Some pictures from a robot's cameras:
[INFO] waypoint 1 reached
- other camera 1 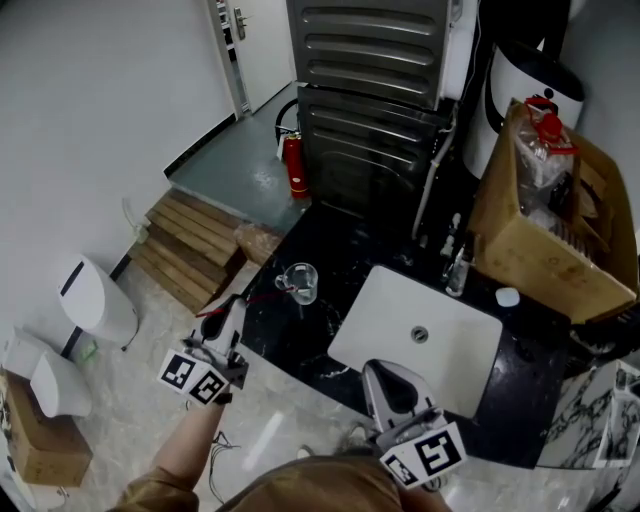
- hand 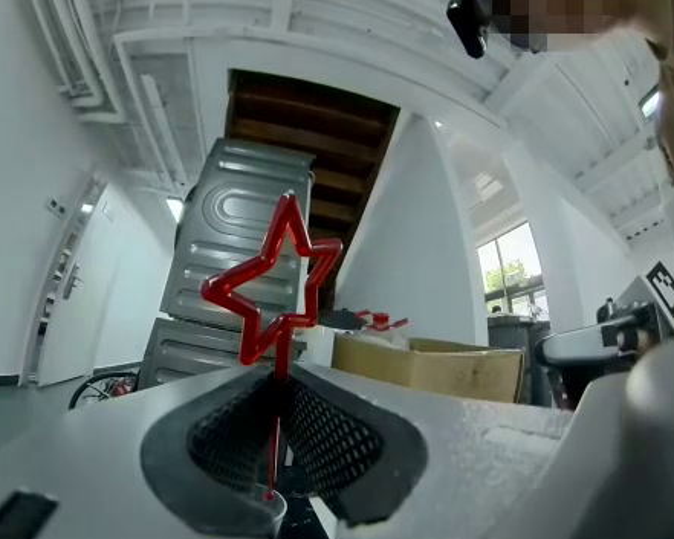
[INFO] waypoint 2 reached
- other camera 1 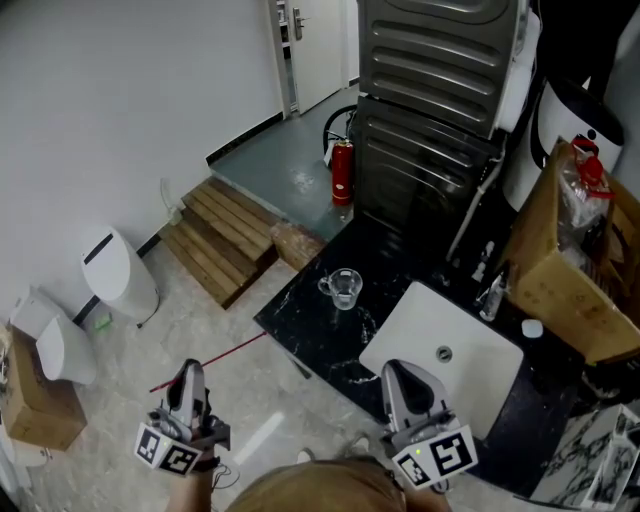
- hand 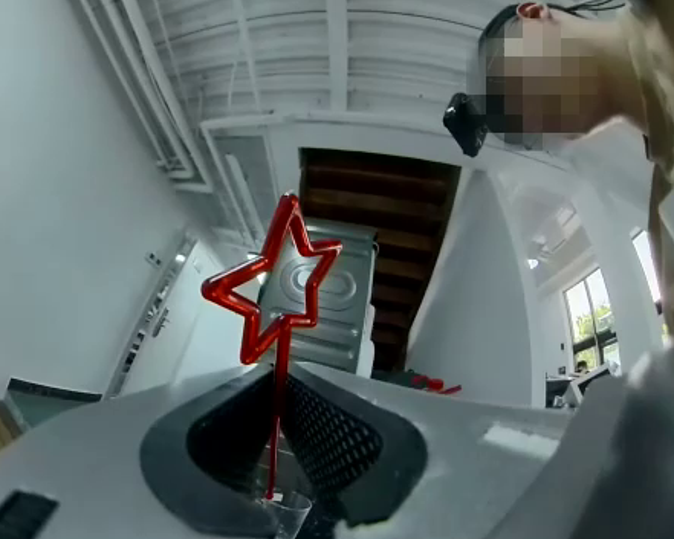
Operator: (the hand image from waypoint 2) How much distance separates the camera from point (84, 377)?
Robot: 1.13m
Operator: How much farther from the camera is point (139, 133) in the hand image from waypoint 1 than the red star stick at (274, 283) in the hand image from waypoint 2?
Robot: 0.27m
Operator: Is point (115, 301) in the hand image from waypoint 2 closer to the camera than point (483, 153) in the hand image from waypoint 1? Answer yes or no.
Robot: yes
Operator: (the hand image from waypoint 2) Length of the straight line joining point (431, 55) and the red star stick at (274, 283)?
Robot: 1.67m
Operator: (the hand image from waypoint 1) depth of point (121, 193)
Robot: 1.71m
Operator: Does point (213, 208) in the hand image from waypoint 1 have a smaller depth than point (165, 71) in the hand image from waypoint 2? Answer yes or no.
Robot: yes
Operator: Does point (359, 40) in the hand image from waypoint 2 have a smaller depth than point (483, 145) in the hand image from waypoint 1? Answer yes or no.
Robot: yes
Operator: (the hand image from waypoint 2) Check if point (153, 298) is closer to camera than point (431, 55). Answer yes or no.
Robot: no
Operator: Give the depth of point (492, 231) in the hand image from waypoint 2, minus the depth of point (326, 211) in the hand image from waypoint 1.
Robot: -0.55m
